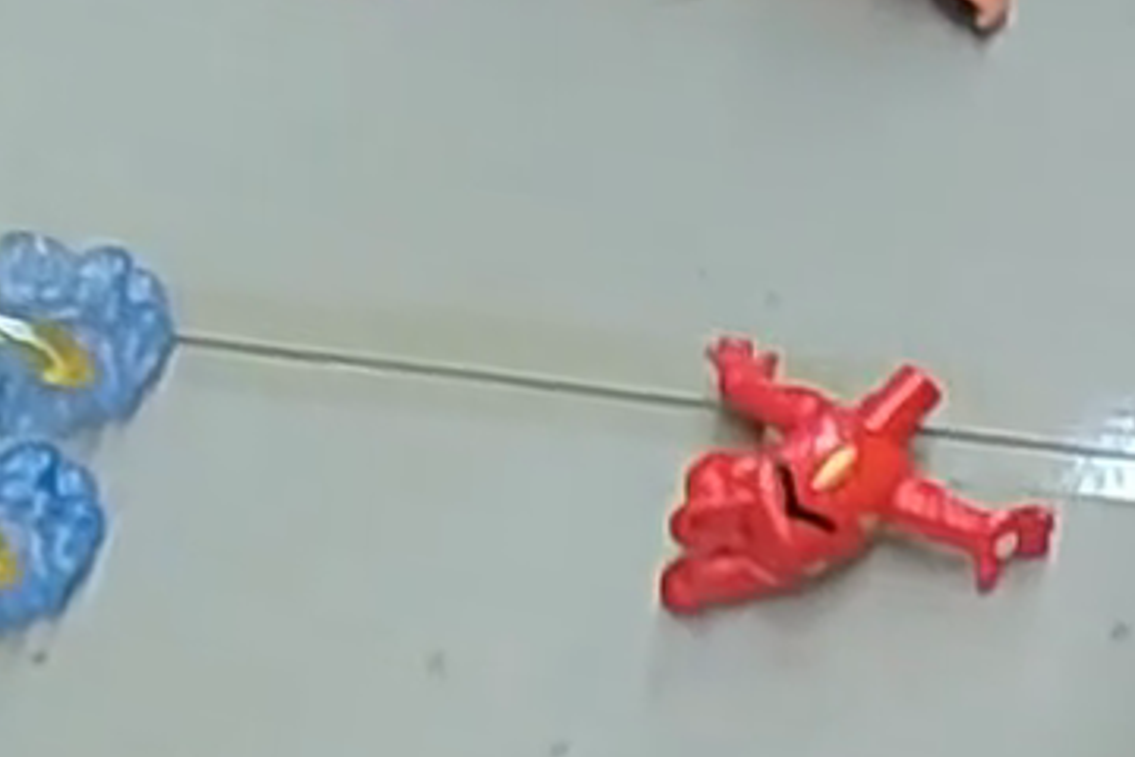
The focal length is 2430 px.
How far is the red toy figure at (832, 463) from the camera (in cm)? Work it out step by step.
Endpoints: (667, 524), (1056, 521)
Real size ~ 5.1 cm
Size in the image = sqrt((1056 - 667)**2 + (524 - 521)**2) = 389 px
Depth = focal length * real size / size in the image = 2430 * 5.1 / 389 = 31.9 cm
